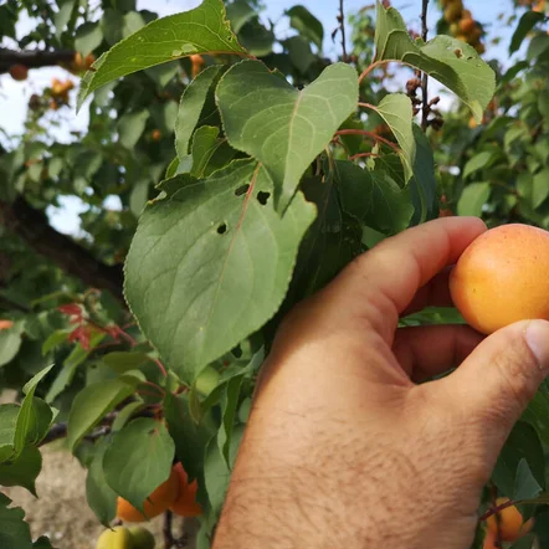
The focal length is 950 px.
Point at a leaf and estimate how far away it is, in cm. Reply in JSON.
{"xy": [211, 265], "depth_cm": 31.9}
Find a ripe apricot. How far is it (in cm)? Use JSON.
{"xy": [514, 278], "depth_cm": 35.8}
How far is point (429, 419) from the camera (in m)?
0.333
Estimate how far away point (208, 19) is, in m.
0.340
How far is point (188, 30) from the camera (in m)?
0.340
